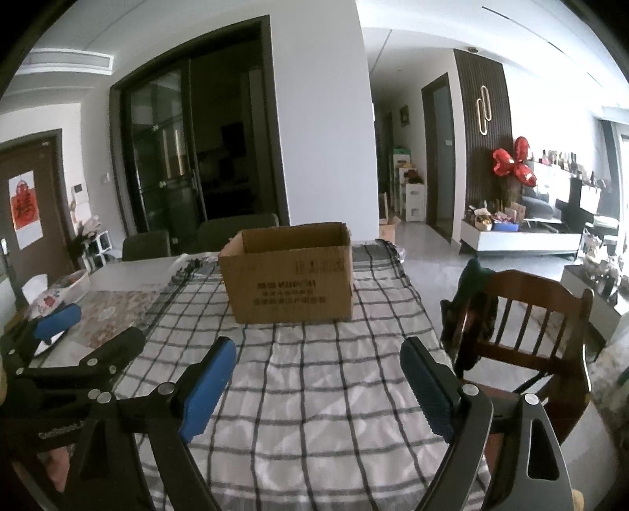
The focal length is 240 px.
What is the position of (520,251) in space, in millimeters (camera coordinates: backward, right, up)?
(-1913, 2149, 207)

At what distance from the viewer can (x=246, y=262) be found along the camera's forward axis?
39.8 cm

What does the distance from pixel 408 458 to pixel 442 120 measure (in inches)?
137.99

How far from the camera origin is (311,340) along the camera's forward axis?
0.408 meters

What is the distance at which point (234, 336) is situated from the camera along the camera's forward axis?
0.428 metres

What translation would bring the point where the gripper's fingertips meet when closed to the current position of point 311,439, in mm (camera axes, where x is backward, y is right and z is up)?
(-111, -9, -166)

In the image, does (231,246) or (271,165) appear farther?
(271,165)

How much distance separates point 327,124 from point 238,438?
5.055 feet

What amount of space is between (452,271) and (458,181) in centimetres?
103.5

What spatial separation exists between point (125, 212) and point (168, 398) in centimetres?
233.9

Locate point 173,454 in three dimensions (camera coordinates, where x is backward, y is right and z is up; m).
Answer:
(-0.047, -0.043, -0.054)

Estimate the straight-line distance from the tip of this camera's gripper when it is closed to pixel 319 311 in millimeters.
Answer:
314

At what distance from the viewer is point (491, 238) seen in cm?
185.9

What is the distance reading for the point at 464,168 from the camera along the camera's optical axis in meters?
2.005

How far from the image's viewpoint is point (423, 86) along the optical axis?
7.957 ft

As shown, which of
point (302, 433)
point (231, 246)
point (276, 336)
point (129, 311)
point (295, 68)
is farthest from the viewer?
point (295, 68)

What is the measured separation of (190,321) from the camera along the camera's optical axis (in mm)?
480

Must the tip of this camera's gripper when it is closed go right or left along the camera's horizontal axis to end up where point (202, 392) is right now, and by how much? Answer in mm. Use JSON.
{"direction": "left", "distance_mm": 47}

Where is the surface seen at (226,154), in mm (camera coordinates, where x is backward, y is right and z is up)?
(-1571, -686, 866)

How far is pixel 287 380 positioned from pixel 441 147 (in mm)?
3453

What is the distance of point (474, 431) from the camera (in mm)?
52

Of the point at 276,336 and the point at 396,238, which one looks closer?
the point at 276,336

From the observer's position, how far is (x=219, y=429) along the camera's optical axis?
0.251 m

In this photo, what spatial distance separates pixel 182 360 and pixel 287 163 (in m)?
1.345

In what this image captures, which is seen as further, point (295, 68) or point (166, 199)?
point (166, 199)

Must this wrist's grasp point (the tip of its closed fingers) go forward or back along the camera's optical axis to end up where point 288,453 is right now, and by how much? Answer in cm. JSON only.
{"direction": "forward", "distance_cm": 9.4}

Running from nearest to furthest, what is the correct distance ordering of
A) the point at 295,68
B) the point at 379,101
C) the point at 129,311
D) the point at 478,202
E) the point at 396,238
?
the point at 129,311 → the point at 295,68 → the point at 478,202 → the point at 396,238 → the point at 379,101
